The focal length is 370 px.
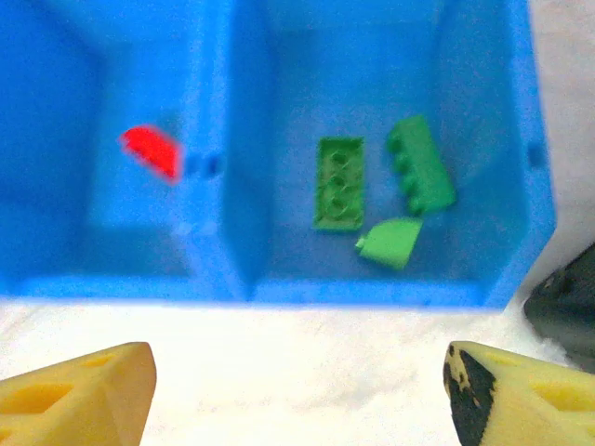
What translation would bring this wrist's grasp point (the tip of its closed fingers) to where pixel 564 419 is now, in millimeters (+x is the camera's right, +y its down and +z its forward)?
(41, -4, -36)

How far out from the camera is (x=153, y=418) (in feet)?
0.862

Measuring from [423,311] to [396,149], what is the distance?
0.116 meters

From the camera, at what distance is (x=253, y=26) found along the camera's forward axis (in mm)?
230

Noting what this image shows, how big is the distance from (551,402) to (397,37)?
11.23 inches

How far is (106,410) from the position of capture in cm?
7.1

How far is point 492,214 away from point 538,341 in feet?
0.380

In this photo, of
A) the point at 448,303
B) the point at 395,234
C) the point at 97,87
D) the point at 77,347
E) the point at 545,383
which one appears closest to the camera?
the point at 545,383

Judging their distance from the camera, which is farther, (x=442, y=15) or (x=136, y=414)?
(x=442, y=15)

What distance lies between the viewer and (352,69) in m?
0.291

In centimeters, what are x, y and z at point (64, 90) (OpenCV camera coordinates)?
(-17.3, -10.1, 27.3)

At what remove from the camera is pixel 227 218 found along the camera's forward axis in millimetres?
176

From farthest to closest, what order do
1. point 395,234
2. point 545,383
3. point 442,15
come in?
point 442,15 > point 395,234 > point 545,383

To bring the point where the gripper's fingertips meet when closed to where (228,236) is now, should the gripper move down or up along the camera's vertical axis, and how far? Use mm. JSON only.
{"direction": "up", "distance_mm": 29}

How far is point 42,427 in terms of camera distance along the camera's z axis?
5.6 centimetres

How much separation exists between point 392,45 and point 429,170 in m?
0.120

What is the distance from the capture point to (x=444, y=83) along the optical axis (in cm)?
25.4

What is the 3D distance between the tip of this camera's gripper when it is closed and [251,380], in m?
0.185

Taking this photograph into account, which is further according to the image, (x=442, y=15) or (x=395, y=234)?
(x=442, y=15)

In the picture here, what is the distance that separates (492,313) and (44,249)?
0.312 metres

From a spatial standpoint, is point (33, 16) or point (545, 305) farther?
point (33, 16)

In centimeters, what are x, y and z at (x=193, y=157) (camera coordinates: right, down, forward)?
(-4.7, -3.2, 17.3)

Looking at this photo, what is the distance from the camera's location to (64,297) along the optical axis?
0.232 metres

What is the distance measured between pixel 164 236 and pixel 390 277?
17.3 centimetres

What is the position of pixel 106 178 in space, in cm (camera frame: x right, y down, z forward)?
(-15.4, -3.8, 30.0)

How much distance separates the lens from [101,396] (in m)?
0.070

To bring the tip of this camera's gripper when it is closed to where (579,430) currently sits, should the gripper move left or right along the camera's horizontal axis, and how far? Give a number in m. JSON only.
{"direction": "right", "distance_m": 0.041}
